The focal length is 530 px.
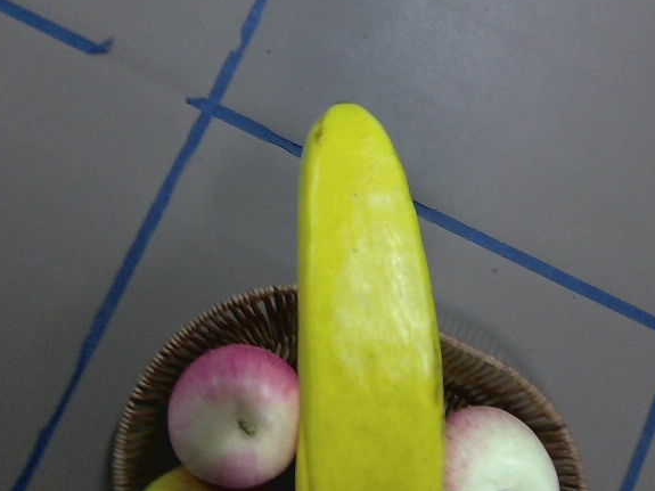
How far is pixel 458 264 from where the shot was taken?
39.7 centimetres

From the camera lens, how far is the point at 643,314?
40.9 cm

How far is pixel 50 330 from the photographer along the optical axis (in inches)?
14.44

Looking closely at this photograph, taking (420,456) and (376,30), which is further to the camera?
(376,30)

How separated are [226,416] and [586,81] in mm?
366

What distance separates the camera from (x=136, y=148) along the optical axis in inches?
14.97

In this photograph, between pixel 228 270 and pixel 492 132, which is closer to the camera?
pixel 228 270

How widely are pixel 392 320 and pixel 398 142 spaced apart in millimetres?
279

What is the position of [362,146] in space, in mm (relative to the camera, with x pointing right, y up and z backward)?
(11, 32, -168)

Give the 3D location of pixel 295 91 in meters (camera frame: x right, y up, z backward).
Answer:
(-0.024, 0.115, -0.394)

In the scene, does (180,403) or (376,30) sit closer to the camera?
(180,403)

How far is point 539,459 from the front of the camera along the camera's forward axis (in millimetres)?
315

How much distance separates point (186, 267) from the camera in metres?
0.378

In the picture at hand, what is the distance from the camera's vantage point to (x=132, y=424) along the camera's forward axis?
32.9cm

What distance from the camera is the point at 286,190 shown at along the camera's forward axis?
38.9 centimetres

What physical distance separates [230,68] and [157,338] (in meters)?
0.205

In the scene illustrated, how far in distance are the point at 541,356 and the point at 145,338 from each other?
0.959 ft

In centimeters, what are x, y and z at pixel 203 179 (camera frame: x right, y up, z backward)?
(-9.1, 4.8, -38.3)

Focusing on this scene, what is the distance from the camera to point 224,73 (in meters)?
0.390

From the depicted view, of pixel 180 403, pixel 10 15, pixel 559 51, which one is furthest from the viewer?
pixel 559 51

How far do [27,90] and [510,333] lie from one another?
396 mm

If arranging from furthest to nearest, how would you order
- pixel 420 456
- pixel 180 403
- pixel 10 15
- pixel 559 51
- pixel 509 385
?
pixel 559 51 → pixel 10 15 → pixel 509 385 → pixel 180 403 → pixel 420 456

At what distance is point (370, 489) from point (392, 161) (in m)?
0.096
